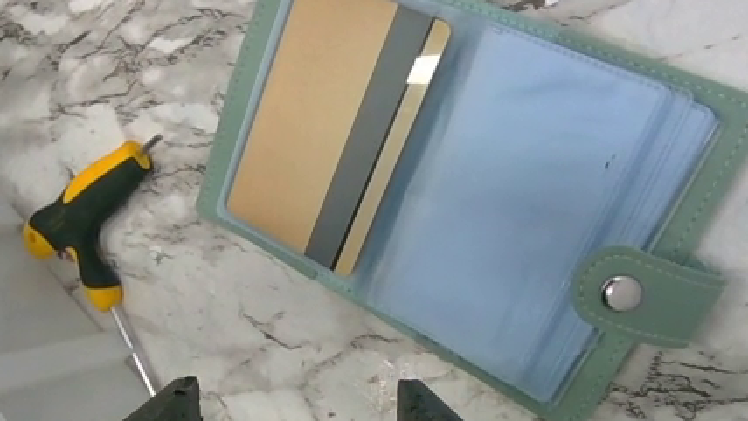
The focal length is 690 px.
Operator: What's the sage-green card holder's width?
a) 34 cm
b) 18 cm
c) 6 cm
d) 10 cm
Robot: d
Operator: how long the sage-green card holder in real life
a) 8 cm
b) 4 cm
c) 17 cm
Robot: c
